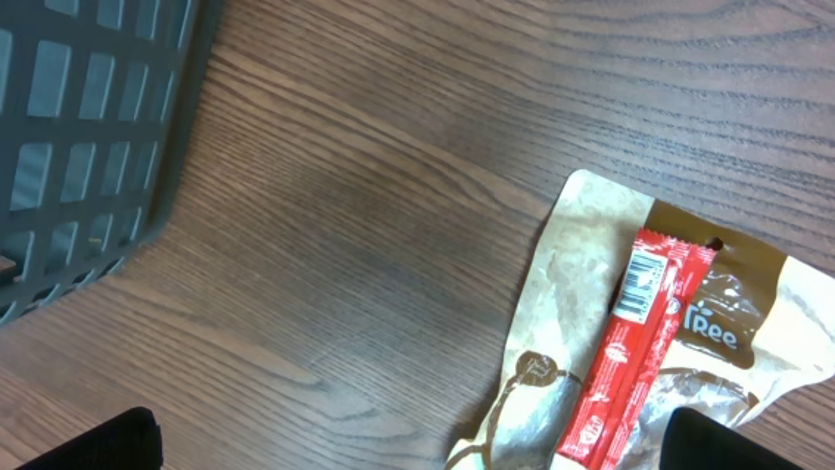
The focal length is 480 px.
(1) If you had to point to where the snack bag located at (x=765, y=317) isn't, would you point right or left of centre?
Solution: left
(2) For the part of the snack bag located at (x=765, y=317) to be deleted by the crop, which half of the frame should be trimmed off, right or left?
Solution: right
